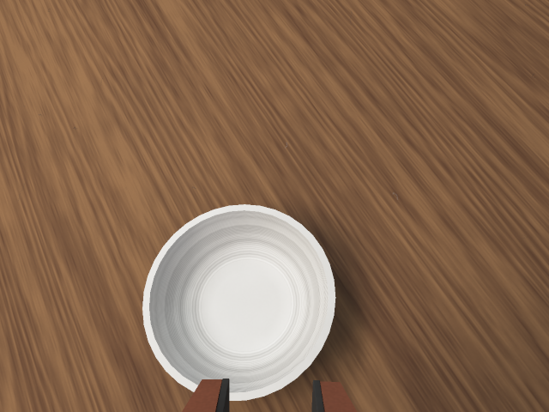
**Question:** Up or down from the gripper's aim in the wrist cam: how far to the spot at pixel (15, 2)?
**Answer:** Measured in the wrist cam image, the spot at pixel (15, 2)'s vertical distance from the end effector's aim line is 140 millimetres up.

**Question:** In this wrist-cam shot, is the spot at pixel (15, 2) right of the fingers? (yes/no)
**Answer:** no

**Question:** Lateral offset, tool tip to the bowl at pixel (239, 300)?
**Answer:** With respect to the gripper tips, the lateral displacement of the bowl is 16 millimetres to the left.

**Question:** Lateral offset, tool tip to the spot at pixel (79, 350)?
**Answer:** Seen from the wrist camera, the spot at pixel (79, 350) is offset from the fingertips by 94 millimetres to the left.

